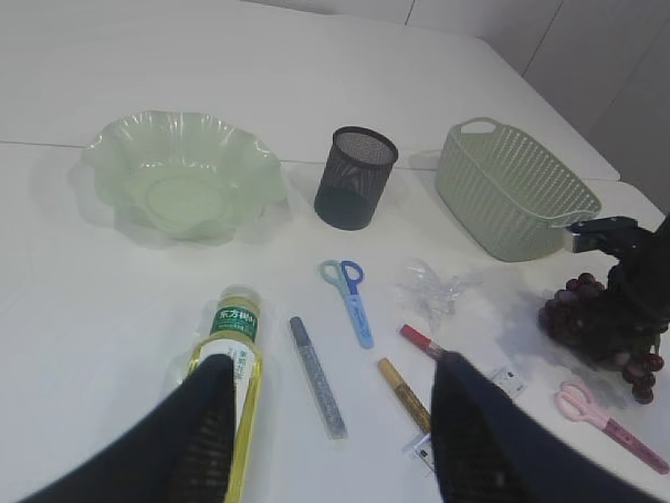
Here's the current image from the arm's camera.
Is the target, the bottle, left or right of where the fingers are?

left

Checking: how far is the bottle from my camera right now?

approx. 47.2 centimeters

